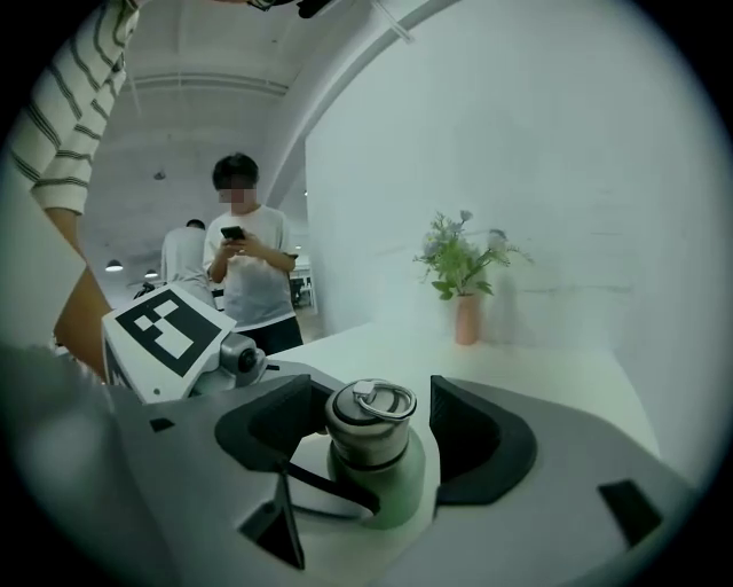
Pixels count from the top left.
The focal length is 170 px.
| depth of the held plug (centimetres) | Can't see any held plug. |
